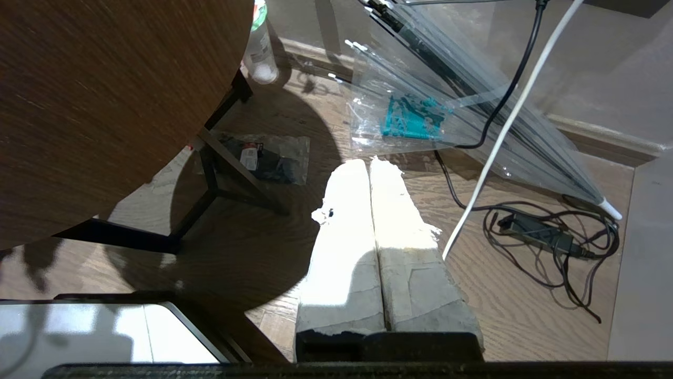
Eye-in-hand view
(1) In this photo, does the spot at (118, 310) lie less than 20 centimeters from the point the shot was taken from? Write 1 for yes and 0 for no.
Solution: 0
(2) how far the spot at (118, 310) from the spot at (608, 270)
Report lengths in cm.
Solution: 81.9 centimeters
(3) what is distance between the spot at (627, 319) and the spot at (278, 341)
Report lengths in cm.
Solution: 63.2 centimeters
(4) Assess if the spot at (608, 270) is at a larger distance from the camera than the spot at (594, 95). Write 1 for yes and 0 for no.
Solution: 1
(5) What is the depth value of the spot at (312, 44), in cm?
Solution: 71.0 centimeters
(6) Does the camera see the spot at (627, 319) from a shorter distance than the spot at (193, 54)? Write 1 for yes and 0 for no.
Solution: 0
(7) need distance the spot at (193, 54) to the spot at (594, 95)
Report lengths in cm.
Solution: 62.0 centimeters
(8) Give me the depth of the spot at (278, 341). Report lengths in cm.
Solution: 63.0 centimeters
